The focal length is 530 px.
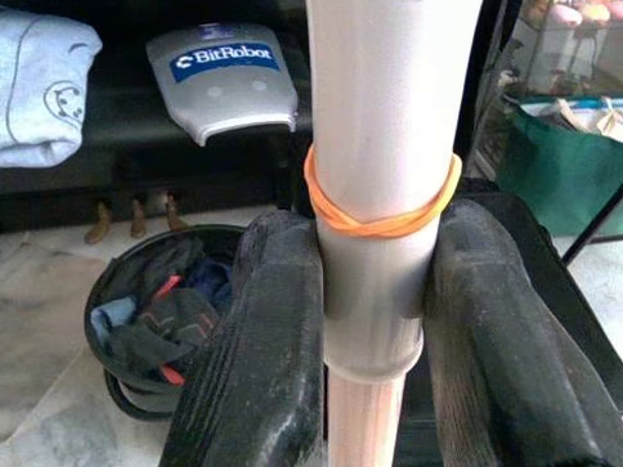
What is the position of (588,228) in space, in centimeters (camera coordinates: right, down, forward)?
(47.0, -0.9, 86.1)

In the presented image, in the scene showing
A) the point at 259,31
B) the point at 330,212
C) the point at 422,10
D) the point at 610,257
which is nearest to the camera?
the point at 422,10

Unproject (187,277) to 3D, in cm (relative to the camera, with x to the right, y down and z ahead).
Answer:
(-16.4, 5.7, 70.4)

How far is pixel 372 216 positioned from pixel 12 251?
1196mm

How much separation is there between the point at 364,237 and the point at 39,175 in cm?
68.2

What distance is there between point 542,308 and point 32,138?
63.4 cm

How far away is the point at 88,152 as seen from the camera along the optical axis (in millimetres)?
649

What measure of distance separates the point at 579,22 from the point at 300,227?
1.211 meters

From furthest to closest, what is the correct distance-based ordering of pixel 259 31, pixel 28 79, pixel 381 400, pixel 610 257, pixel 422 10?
pixel 610 257 > pixel 259 31 > pixel 28 79 > pixel 381 400 > pixel 422 10

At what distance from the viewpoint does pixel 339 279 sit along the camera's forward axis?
0.087m

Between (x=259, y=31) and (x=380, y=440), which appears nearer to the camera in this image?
(x=380, y=440)

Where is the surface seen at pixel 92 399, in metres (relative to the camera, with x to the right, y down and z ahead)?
(-0.355, 0.269, 0.872)

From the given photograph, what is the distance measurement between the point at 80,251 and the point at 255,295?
1122 mm

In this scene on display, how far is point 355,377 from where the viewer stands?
0.111m

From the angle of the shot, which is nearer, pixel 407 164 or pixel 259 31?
pixel 407 164

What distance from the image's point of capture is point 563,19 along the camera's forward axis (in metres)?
1.054

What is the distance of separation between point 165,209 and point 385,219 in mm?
1099

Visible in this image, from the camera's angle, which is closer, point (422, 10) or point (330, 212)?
point (422, 10)

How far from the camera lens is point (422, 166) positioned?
0.070 meters

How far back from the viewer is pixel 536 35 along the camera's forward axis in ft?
3.588

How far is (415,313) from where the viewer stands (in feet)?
0.309

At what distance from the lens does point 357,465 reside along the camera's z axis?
0.457ft

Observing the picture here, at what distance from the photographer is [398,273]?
8.3 cm
